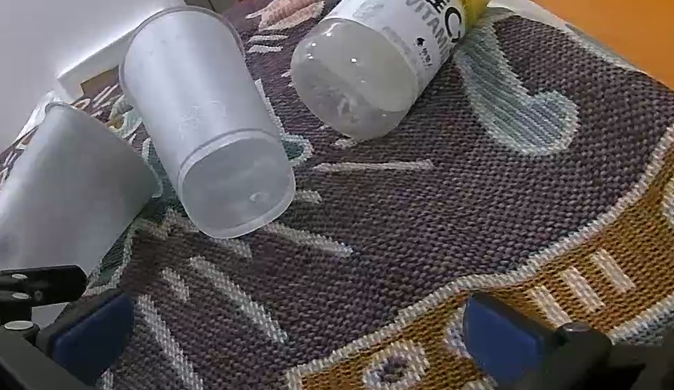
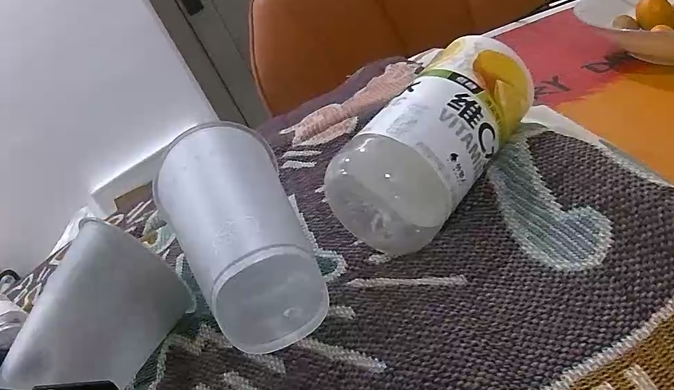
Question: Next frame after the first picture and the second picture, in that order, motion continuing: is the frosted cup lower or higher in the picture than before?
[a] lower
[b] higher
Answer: a

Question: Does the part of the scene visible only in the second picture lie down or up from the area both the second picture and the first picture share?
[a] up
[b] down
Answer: a

